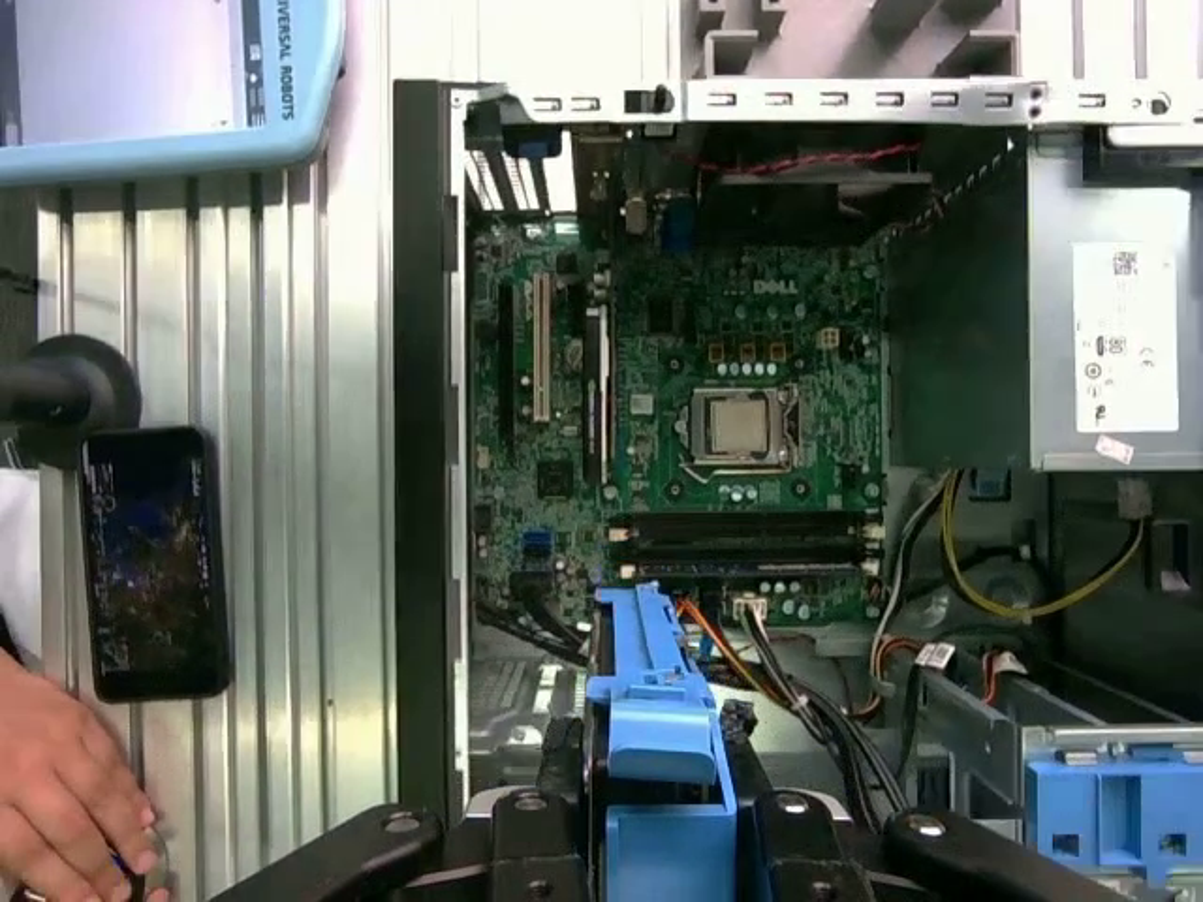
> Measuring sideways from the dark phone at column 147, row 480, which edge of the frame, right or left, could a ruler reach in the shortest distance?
left
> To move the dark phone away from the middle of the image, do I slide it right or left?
left
